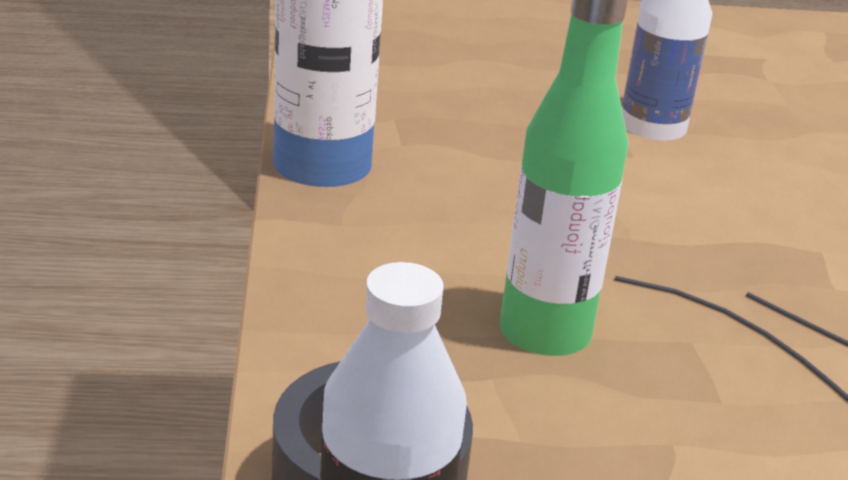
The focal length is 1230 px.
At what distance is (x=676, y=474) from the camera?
0.684 m

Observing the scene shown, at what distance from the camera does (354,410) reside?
19.46 inches

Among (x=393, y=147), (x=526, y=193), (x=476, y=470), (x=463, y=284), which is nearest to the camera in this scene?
(x=476, y=470)

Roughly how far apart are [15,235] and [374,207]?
4.691ft

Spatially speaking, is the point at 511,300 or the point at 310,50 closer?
the point at 511,300

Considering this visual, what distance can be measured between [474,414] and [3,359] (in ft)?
4.391

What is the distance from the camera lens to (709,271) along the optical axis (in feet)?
2.836

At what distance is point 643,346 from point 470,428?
0.194 m

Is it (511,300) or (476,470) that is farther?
(511,300)

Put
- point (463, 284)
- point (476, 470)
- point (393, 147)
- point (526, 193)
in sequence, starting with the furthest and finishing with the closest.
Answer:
point (393, 147) → point (463, 284) → point (526, 193) → point (476, 470)

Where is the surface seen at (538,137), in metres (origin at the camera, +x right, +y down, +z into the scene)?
(0.065, -0.058, 0.703)

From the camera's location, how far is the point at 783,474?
69.1 cm

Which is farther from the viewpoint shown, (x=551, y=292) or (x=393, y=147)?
(x=393, y=147)

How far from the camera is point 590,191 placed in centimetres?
70.5

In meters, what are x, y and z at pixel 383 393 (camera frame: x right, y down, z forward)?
(-0.016, 0.061, 0.489)

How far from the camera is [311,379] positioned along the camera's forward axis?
653 millimetres

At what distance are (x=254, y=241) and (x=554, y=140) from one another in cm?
25.2

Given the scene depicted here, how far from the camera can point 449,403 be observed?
0.501m

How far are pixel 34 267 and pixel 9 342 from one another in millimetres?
209

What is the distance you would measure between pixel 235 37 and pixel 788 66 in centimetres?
197.1

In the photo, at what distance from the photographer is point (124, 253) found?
213.9 cm

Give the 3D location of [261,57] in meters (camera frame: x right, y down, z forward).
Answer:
(-0.379, -0.426, 2.874)

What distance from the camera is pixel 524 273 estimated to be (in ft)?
2.445
